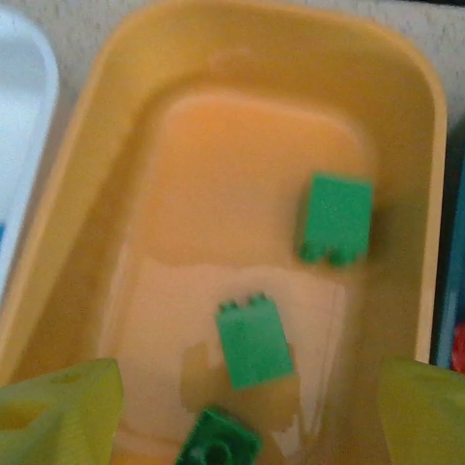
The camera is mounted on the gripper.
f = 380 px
Operator: Which half of the picture (left or right) would you mask so that the green brick located at <336, 207> disappears?
Robot: Right
Operator: Suppose a fan blew on the green brick located at <336, 207> from the side that faces away from the centre of the picture. Which way would it get pushed, left or right?
Robot: Left
